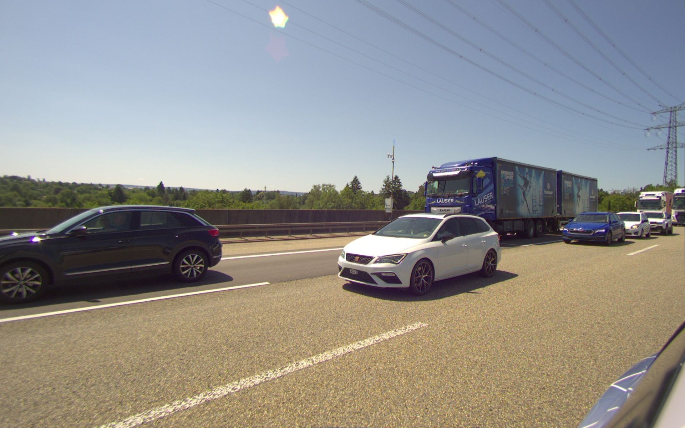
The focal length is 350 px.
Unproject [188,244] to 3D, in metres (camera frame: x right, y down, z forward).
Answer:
(-3.04, 0.68, 7.20)

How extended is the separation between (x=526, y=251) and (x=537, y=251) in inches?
13.0

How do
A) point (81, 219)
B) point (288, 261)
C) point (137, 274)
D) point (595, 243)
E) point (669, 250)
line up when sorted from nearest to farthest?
point (81, 219) → point (137, 274) → point (288, 261) → point (669, 250) → point (595, 243)

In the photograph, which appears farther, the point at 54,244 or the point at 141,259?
the point at 141,259

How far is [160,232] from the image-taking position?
6859mm

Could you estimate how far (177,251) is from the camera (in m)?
7.22

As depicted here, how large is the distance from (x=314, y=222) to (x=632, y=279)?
43.8 ft

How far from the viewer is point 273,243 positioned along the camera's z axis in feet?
51.1

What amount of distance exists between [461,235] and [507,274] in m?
1.96

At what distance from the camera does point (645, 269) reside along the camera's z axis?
8987mm

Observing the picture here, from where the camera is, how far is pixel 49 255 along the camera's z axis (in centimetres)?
559

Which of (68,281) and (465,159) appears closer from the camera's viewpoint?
(68,281)

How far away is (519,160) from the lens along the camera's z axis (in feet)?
59.5

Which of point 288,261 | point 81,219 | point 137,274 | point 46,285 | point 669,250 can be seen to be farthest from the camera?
point 669,250

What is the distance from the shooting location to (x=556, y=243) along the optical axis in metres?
16.0

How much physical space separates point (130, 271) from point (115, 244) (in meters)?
0.53

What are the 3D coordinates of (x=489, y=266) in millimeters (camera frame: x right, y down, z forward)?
(3458, 1235, 8090)

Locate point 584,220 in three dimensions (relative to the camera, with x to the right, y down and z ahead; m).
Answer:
(11.55, 0.49, 16.60)

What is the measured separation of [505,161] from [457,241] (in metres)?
12.1

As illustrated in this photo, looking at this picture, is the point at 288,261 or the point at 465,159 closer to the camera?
the point at 288,261

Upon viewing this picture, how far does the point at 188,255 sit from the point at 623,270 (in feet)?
33.8

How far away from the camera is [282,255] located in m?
11.3

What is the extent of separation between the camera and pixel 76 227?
19.5 feet
